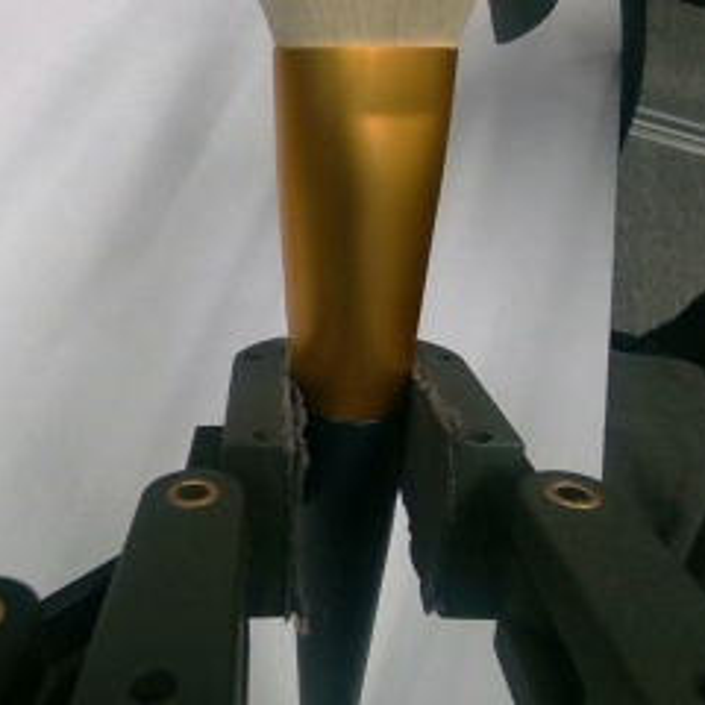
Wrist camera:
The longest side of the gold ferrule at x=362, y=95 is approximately 1.9 in.
